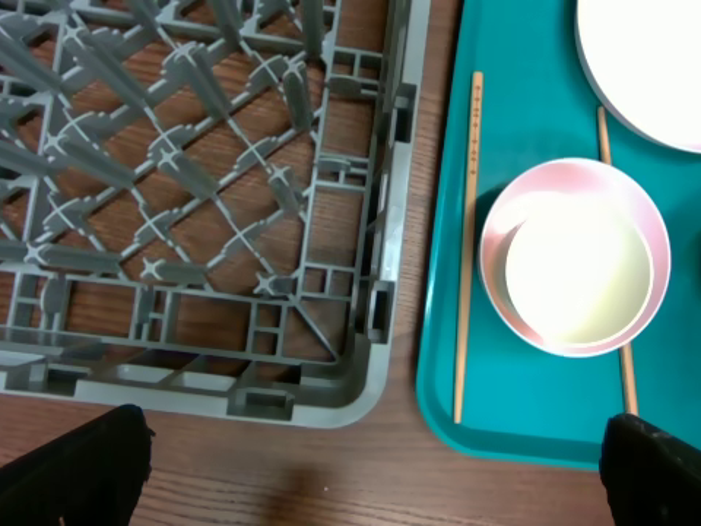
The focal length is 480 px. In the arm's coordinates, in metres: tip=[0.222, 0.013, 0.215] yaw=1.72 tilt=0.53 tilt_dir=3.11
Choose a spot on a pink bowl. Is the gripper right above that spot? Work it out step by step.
Pink bowl: pixel (570, 176)
Going straight down, the gripper lands at: (341, 337)
Error right in the picture ≈ 0.135 m
Error up in the picture ≈ 0.100 m
Picture right, in the arm's axes = (cos(yaw), sin(yaw)) = (cos(1.72), sin(1.72)) = (-0.149, 0.989)
Picture up, in the arm's axes = (-sin(yaw), cos(yaw)) = (-0.989, -0.149)
Move = error right × picture right + error up × picture up = 0.135 × (-0.149, 0.989) + 0.100 × (-0.989, -0.149) = (-0.119, 0.119) m
Target = tip + move = (0.222, 0.013) + (-0.119, 0.119) = (0.103, 0.132) m
Length of the move = √((-0.119)² + 0.119²) = 0.168 m
Lined up (within 0.02 m)? 0.168 ≥ 0.02, so no
